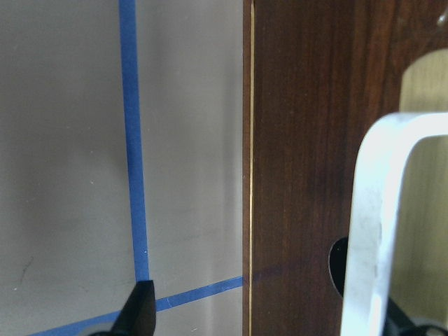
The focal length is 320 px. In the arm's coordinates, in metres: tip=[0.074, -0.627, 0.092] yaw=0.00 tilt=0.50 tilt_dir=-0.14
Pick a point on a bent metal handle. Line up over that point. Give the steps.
Bent metal handle: pixel (389, 141)
Spot straight below the gripper: (180, 226)
Error right in the picture: about 0.016 m
Error up in the picture: about 0.074 m
Picture right, in the arm's axes = (cos(yaw), sin(yaw)) = (cos(0.00), sin(0.00)) = (1.000, 0.000)
Picture up, in the arm's axes = (-sin(yaw), cos(yaw)) = (0.000, 1.000)
Move = error right * picture right + error up * picture up = 0.016 * (1.000, 0.000) + 0.074 * (0.000, 1.000) = (0.016, 0.074) m
Target = tip + move = (0.074, -0.627) + (0.016, 0.074) = (0.090, -0.553) m
Distance to move = sqrt(0.016^2 + 0.074^2) = 0.076 m
Already lined up (within 0.02 m)? 0.076 >= 0.02, so no
